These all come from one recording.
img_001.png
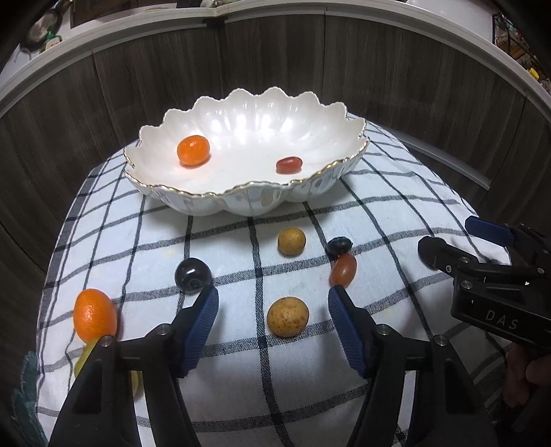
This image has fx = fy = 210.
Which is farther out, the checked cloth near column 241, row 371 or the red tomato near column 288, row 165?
the red tomato

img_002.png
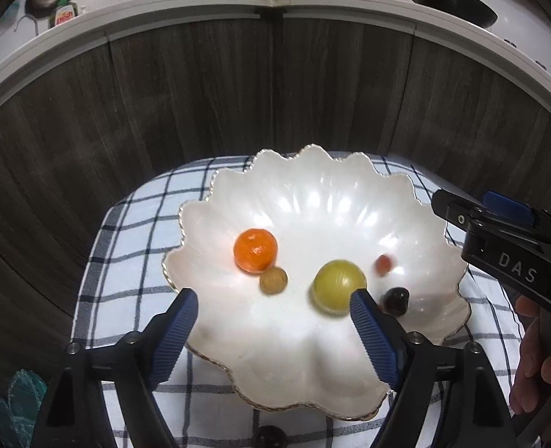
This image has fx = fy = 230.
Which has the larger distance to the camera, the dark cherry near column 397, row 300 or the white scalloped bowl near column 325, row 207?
the white scalloped bowl

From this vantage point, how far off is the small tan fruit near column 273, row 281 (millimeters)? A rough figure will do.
about 208mm

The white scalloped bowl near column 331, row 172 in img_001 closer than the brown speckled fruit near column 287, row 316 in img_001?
nope

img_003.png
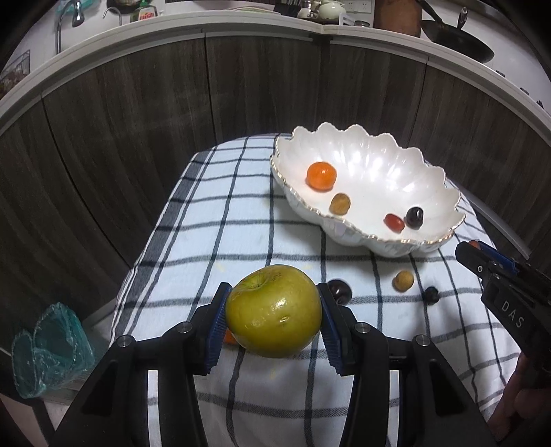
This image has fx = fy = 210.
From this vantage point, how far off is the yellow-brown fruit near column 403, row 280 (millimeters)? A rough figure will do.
about 188mm

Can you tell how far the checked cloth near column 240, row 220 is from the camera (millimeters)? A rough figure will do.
about 267mm

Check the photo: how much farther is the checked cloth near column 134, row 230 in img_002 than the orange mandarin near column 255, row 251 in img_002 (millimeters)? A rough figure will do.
about 58mm

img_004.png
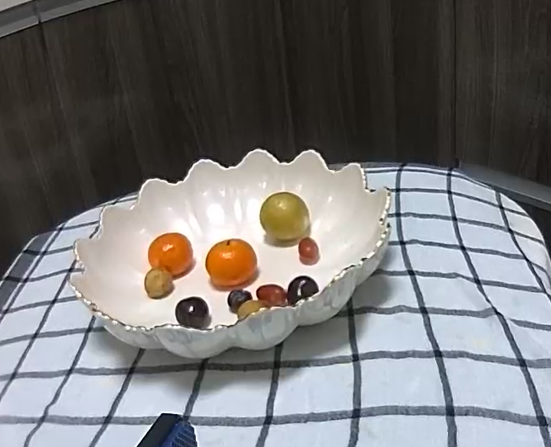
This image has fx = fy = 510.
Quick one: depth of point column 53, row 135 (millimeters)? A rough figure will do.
about 730mm

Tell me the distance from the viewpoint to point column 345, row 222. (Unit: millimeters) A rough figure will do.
about 482mm

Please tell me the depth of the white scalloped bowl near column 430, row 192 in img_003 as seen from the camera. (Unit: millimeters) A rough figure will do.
about 271mm

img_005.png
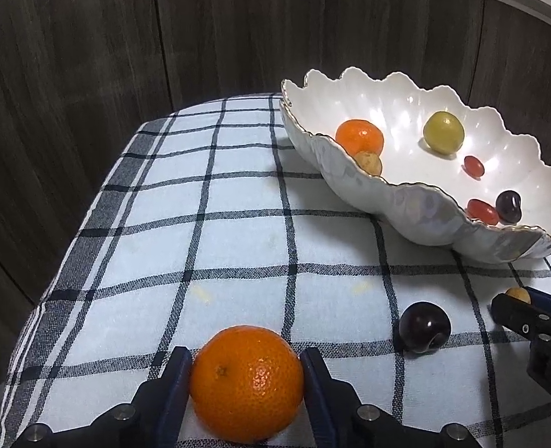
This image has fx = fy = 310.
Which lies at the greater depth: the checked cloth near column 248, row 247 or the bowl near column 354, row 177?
the checked cloth

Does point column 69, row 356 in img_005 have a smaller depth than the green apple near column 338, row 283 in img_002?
yep

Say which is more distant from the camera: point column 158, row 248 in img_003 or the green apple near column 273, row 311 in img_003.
point column 158, row 248 in img_003

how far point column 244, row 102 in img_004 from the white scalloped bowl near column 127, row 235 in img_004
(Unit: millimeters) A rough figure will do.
about 507mm

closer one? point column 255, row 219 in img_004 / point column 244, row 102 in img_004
point column 255, row 219 in img_004

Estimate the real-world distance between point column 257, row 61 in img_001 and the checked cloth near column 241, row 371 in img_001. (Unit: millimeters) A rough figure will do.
about 755mm

